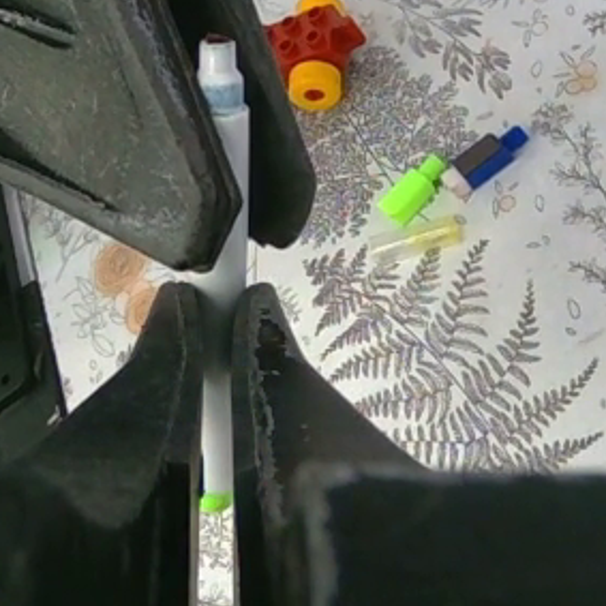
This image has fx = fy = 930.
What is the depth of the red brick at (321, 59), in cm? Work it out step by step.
Real size ≈ 5.1 cm
Edge pixels: (287, 15), (345, 89)
Size in the image = √((345 - 287)² + (89 - 15)²) = 94 px
Depth = focal length × real size / size in the image = 930 × 5.1 / 94 = 50.5 cm
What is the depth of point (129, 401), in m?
0.09
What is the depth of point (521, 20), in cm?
44.7
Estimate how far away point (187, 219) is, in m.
0.12
